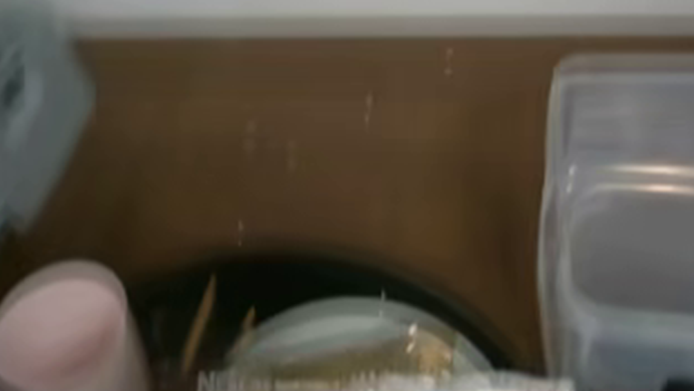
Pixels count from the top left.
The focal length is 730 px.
From this vantage point, how far off is point (681, 367)? 368 millimeters
Is it the case that point (262, 128) lies farther from the camera than point (407, 307)? yes
What is the distance between the camera and point (43, 10)? 580 millimeters
Order point (384, 260) and point (463, 363) by distance to the camera: which is closest? point (463, 363)
how far between point (43, 10) and point (681, 367) 523 millimeters
